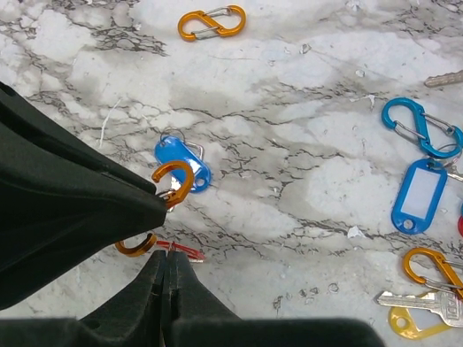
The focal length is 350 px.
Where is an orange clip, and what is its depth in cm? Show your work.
Location: (198, 15)
Endpoints: (178, 29), (245, 18)
Span in the image = √((245 − 178)² + (29 − 18)²) = 68 px
Actual span ≈ 5.1 cm
Depth = focal length × actual span / span in the image = 350 × 5.1 / 68 = 26.2 cm
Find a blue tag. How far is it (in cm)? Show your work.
Location: (421, 190)
Endpoints: (406, 232), (432, 159)
Span in the image = √((432 − 406)² + (232 − 159)²) = 77 px
Actual span ≈ 4.9 cm
Depth = focal length × actual span / span in the image = 350 × 4.9 / 77 = 22.3 cm
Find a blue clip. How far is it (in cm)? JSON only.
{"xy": [421, 117], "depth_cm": 21.7}
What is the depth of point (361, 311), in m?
0.211
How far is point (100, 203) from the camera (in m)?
0.122
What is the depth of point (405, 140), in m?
0.221
